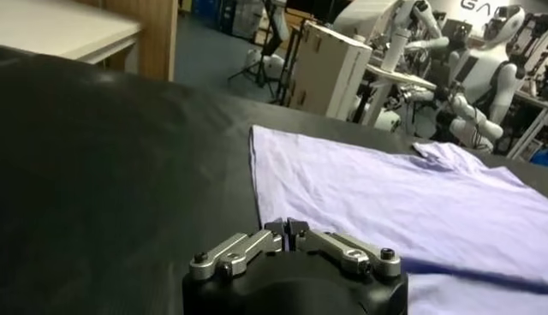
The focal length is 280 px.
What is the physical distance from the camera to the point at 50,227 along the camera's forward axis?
0.667ft

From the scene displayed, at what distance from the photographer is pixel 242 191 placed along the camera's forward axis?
0.979 feet

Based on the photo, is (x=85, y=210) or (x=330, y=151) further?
(x=330, y=151)

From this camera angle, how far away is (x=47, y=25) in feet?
2.074

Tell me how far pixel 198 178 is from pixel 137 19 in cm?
93.1

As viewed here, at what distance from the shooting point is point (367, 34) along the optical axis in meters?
2.235

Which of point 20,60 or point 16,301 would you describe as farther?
point 20,60

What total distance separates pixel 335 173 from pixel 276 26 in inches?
139.18

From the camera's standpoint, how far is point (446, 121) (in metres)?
2.003

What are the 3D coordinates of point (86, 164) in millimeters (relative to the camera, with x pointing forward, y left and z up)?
(269, 181, -6)

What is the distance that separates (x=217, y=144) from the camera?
1.208 ft

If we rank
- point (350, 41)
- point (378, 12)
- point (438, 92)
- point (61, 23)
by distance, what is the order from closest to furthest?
point (61, 23) < point (350, 41) < point (438, 92) < point (378, 12)

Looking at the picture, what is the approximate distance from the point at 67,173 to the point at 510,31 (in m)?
2.234

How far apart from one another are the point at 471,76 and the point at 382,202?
1.882 metres

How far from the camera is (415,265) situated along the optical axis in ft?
0.868

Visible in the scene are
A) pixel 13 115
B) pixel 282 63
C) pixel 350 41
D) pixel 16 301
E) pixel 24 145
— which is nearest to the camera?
pixel 16 301

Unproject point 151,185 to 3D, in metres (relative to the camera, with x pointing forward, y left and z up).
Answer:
(0.270, 0.118, -0.026)

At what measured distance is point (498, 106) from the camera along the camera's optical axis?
1.648 meters

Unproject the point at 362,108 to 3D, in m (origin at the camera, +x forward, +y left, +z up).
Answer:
(2.422, -0.762, 0.432)

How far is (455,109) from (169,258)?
70.48 inches

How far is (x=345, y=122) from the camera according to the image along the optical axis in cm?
56.6

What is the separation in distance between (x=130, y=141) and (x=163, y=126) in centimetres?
5.8

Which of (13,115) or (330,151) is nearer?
(13,115)
